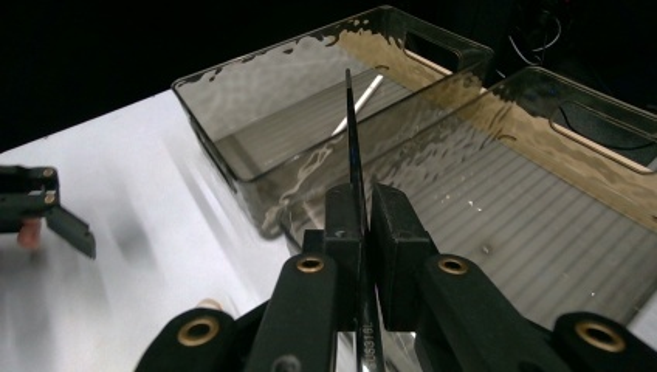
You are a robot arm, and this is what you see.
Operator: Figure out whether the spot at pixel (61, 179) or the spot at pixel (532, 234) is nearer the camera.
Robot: The spot at pixel (532, 234) is the nearer one.
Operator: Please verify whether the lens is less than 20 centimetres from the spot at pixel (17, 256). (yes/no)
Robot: No
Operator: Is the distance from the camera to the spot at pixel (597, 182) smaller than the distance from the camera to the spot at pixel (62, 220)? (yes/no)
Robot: No
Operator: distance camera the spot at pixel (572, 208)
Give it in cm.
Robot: The spot at pixel (572, 208) sits about 27.7 centimetres away.
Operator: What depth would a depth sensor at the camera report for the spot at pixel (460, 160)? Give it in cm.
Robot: I'd estimate 31.7 centimetres.
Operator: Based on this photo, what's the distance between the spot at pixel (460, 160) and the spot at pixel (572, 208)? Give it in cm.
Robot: They're about 9.7 centimetres apart.
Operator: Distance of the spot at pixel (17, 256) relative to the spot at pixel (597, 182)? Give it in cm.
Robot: That's roughly 49.8 centimetres.
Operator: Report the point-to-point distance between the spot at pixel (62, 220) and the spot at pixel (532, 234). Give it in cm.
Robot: Roughly 34.7 centimetres in a straight line.
